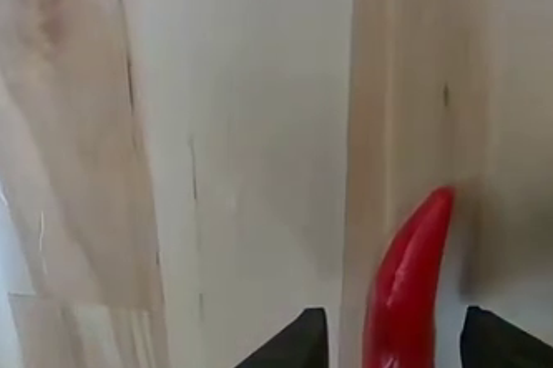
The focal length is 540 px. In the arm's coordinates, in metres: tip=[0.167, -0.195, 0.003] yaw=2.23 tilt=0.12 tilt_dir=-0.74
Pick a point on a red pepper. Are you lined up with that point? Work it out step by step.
Red pepper: at (399, 317)
Where the gripper would land: (396, 326)
Gap right in the picture ≈ 0.000 m
Gap up in the picture ≈ 0.002 m
Picture right, in the arm's axes = (cos(yaw), sin(yaw)) = (cos(2.23), sin(2.23)) = (-0.612, 0.790)
Picture up, in the arm's axes = (-sin(yaw), cos(yaw)) = (-0.790, -0.612)
Move = gap right · picture right + gap up · picture up = 0.000 · (-0.612, 0.790) + 0.002 · (-0.790, -0.612) = (-0.002, -0.001) m
New position = tip + move = (0.167, -0.195) + (-0.002, -0.001) = (0.165, -0.196) m
Distance to move = √((-0.002)² + (-0.001)²) = 0.002 m
Lined up (within 0.02 m)? 0.002 < 0.02, so yes
